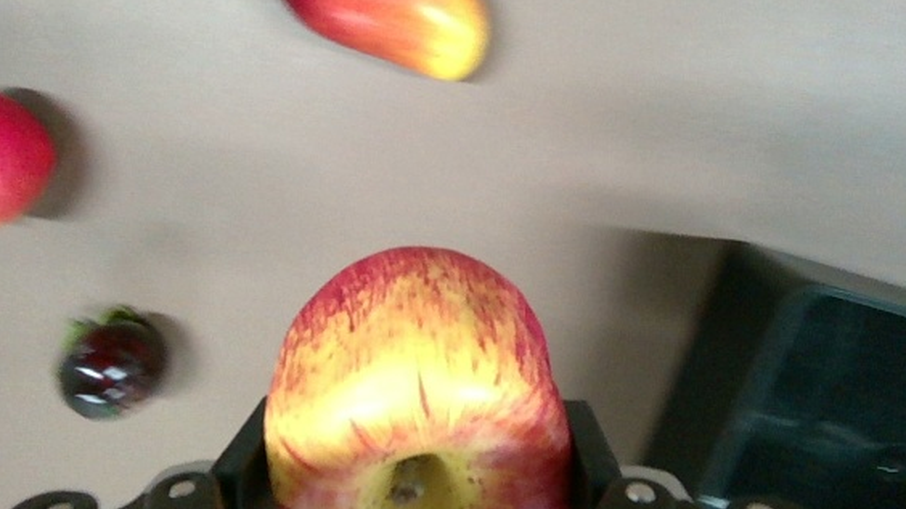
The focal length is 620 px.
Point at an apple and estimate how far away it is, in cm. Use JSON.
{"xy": [418, 431], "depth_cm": 11.5}
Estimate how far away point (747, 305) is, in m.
0.327
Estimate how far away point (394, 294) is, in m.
0.131
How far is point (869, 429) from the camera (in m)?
0.388
